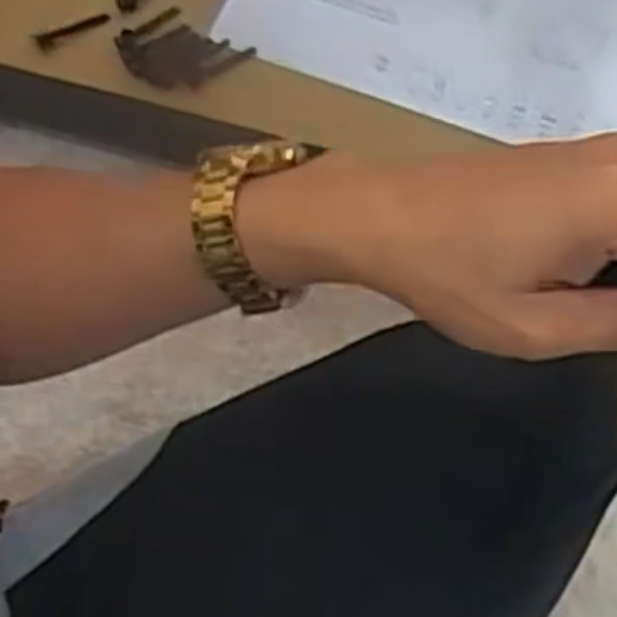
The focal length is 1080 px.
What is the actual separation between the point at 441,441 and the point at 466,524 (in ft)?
0.128

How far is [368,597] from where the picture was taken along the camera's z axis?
494mm

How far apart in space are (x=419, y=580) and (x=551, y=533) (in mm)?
71

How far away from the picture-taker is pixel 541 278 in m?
0.343

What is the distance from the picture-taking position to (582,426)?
49.4cm

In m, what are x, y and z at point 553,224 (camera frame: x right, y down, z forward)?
(0.076, -0.026, 0.335)

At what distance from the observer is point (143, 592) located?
1.684 ft

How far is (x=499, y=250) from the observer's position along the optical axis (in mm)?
344

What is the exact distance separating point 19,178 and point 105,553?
0.635ft

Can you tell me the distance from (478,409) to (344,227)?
6.57 inches

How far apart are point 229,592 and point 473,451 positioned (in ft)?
0.433

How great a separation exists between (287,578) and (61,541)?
115 mm

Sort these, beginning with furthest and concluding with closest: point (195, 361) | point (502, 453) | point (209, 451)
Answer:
1. point (195, 361)
2. point (209, 451)
3. point (502, 453)

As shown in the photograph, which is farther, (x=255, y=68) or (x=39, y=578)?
(x=255, y=68)

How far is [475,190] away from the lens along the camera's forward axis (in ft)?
1.157

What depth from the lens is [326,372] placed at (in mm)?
584

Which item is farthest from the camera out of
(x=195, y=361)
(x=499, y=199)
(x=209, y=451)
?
(x=195, y=361)

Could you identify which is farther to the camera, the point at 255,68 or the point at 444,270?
the point at 255,68

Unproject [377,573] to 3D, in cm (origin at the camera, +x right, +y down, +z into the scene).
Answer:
(3.1, 12.1, 49.4)

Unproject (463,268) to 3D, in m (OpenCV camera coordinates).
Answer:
(0.050, -0.013, 0.349)

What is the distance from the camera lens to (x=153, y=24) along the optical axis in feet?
2.411

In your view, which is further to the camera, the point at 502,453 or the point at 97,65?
the point at 97,65

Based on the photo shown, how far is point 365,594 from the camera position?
1.622 ft
